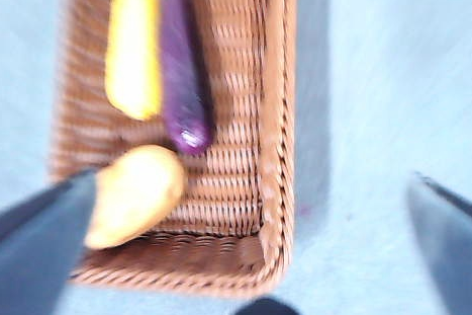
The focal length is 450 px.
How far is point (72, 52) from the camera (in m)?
0.367
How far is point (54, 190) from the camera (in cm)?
8.8
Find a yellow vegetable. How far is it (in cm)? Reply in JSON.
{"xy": [132, 68], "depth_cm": 36.8}
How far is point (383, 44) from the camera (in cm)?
37.9
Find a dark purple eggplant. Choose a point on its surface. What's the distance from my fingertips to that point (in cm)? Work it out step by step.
Where the fingertips would meet: pixel (260, 180), depth ≈ 13.4 cm
Dark purple eggplant: pixel (186, 93), depth ≈ 35.8 cm
Forward = object depth - fingertip depth = 35.8 - 13.4 = 22.4 cm
Right of the fingertips ≈ -5.8 cm
Down from the fingertips ≈ -2.5 cm
Total distance = sqrt(forward^2 + right^2 + down^2) = sqrt(22.4^2 + (-5.8)^2 + (-2.5)^2) = 23.3 cm
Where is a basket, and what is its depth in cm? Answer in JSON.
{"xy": [249, 59], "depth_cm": 39.4}
